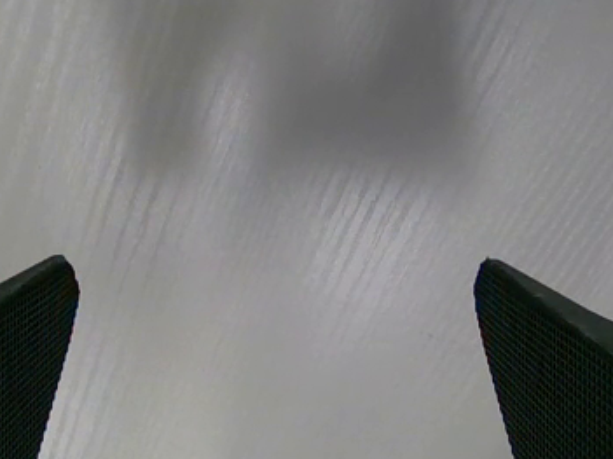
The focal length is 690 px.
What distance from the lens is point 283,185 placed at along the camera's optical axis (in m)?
0.185

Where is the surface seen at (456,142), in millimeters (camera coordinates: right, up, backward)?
(39, 23, -179)

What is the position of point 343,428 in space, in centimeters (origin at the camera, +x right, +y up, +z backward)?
(1.2, -6.4, -22.5)

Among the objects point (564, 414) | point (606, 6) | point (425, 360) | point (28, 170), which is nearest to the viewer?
point (564, 414)

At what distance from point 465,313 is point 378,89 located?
0.073 meters

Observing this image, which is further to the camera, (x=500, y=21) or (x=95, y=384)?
(x=95, y=384)

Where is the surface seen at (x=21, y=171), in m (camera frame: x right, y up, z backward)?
(-0.078, 0.016, -0.184)

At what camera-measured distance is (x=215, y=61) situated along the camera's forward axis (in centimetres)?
16.9

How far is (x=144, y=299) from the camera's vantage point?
20.2 cm

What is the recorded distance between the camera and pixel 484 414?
0.222 m

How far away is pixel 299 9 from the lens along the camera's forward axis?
6.42 inches

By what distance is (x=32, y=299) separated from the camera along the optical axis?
0.122 metres

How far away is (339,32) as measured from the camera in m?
0.166

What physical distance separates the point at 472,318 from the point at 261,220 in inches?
2.72

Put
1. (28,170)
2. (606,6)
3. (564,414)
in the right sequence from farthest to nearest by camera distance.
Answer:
(28,170) > (606,6) > (564,414)

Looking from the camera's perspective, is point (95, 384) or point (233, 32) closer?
point (233, 32)

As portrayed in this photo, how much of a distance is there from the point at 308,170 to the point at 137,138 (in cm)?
4.6

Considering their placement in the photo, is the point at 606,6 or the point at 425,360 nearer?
the point at 606,6

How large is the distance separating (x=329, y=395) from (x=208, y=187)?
0.259 feet

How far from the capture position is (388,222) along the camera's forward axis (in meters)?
0.190

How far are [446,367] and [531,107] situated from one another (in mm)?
84

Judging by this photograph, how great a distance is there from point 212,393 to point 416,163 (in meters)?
0.098

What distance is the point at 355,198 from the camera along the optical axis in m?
0.186
